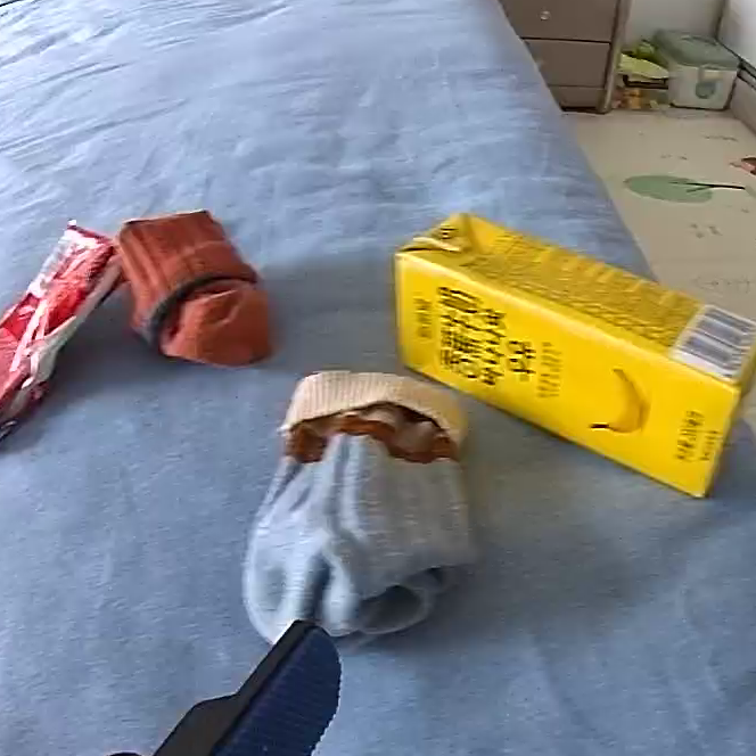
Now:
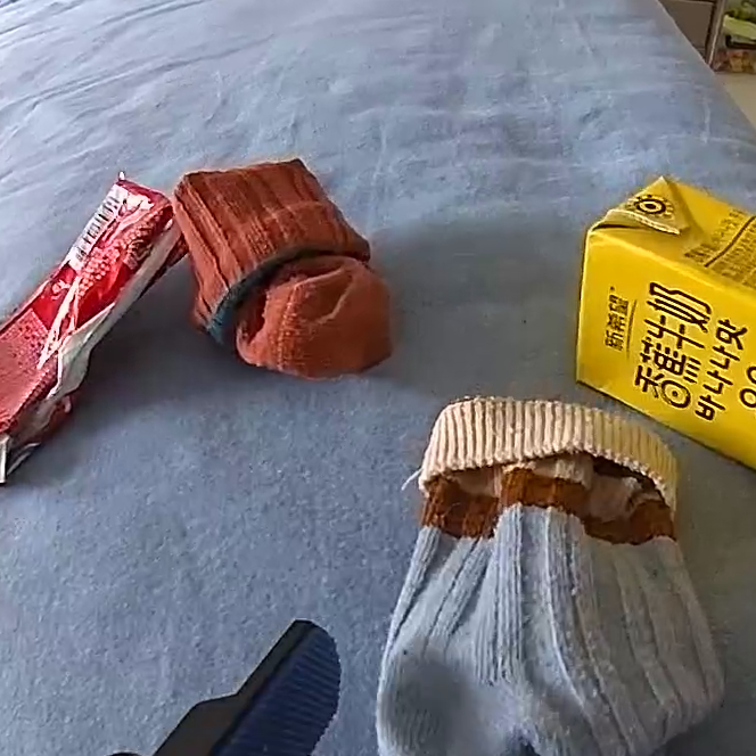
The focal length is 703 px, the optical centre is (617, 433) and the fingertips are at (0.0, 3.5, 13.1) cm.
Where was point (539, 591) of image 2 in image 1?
[346, 481]
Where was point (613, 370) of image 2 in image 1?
[426, 355]
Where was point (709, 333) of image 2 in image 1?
[482, 319]
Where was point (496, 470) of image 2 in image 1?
[334, 418]
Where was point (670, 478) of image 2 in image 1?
[456, 424]
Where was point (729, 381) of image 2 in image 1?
[500, 354]
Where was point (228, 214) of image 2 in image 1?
[156, 251]
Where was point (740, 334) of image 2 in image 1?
[501, 317]
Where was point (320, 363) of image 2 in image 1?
[221, 355]
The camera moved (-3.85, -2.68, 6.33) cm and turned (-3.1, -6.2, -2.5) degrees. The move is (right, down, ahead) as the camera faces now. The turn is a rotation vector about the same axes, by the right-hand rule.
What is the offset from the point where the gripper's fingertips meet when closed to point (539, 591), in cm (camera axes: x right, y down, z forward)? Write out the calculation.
Same point in image 1: (346, 481)
Lens distortion: small
With the camera's turn undone = (346, 481) rotated by (3.1, 6.2, 2.5) degrees = (430, 432)
Shift in y = 432 - 591 = -159 px
Pixels from centre = 432 - 433 = -1 px
Depth = (focal length * move down - pixels from centre * move ahead) / shift = (703 * (-2.68) - (-1) * 6.33) / (-159) = (-1884.04 - (-6.33)) / (-159) = -1877.71 / (-159) = 11.8 cm
Right of the camera = (x - centre x) * depth / focal length = (539 - 617) * 11.8 / 703 = -1.3 cm
Down from the camera = (y - centre y) * depth / focal length = (591 - 433) * 11.8 / 703 = 2.7 cm
From the fingertips = (right, down, depth) - fingertips = (-1.3, 2.7, 11.8) - (0.0, 3.5, 13.1) = (-1.3, -0.8, -1.3) cm
Would the fingertips close on that exact spot? maybe
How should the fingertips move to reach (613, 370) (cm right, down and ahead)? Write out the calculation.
Same point in image 1: (426, 355)
Lens distortion: too large to triangulate
Depth by eye ~ 18.0 cm
Right of the camera = (x - centre x) * depth / focal length = (613 - 617) * 18.0 / 703 = -0.1 cm
Down from the camera = (y - centre y) * depth / focal length = (370 - 433) * 18.0 / 703 = -1.6 cm
From the fingertips = (right, down, depth) - fingertips = (-0.1, -1.6, 18.0) - (0.0, 3.5, 13.1) = (-0.1, -5.1, 4.9) cm
Would the fingertips close on that exact spot? no
